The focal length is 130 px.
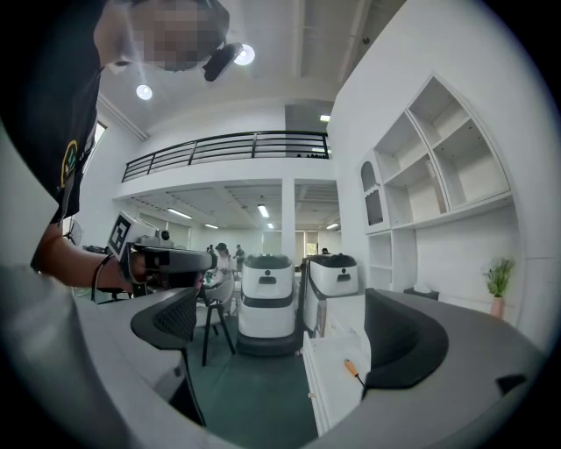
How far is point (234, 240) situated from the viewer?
18.767 ft

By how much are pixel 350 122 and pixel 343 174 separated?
2.592ft

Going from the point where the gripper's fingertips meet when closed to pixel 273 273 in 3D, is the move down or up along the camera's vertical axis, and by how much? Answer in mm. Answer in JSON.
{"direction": "down", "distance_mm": 404}

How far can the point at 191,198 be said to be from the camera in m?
3.382

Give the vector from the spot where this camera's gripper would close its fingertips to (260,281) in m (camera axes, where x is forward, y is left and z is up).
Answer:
(1.105, 0.179, -0.487)

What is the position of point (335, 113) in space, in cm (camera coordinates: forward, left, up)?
(188.9, -100.7, 205.3)

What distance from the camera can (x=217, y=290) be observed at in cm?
135.8

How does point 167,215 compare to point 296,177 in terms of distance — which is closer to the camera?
point 296,177

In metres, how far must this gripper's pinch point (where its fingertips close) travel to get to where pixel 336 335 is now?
0.943

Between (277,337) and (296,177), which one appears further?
(296,177)

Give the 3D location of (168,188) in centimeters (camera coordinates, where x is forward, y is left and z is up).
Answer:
(224.8, 233.8, 79.4)

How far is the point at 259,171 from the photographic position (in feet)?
7.185

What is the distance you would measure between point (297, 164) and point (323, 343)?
93.88 inches

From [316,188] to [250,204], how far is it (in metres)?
2.006

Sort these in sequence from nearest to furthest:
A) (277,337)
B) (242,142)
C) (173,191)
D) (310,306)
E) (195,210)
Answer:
(277,337) < (310,306) < (242,142) < (173,191) < (195,210)

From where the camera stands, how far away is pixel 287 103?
2.861 m

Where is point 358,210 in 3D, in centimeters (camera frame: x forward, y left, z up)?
(151.3, -97.5, 18.7)

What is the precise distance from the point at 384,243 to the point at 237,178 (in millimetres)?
2264

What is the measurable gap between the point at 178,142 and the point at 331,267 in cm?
439.2

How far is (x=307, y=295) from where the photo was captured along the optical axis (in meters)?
1.419

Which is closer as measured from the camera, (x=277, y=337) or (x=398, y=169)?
(x=398, y=169)

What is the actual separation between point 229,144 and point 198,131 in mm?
1231

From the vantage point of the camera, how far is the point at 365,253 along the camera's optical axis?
134.4 centimetres

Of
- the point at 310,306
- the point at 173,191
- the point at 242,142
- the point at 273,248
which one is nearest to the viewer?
the point at 310,306

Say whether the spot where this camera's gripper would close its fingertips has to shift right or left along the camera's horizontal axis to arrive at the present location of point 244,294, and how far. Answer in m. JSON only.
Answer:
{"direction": "left", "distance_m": 0.352}

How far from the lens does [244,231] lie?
5.776 m

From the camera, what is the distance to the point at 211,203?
3734 millimetres
